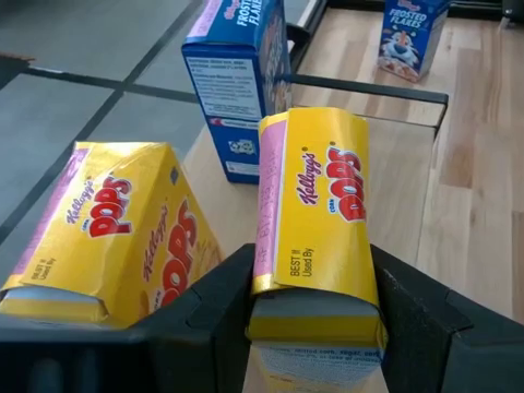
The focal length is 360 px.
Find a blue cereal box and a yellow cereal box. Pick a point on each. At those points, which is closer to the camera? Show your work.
Blue cereal box: pixel (236, 45), depth ≈ 18.1 cm
Yellow cereal box: pixel (316, 329), depth ≈ 8.2 cm
Depths: 8.2 < 18.1
Answer: yellow cereal box
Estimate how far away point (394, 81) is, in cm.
55.3
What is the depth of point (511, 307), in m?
0.35
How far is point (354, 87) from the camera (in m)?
0.29
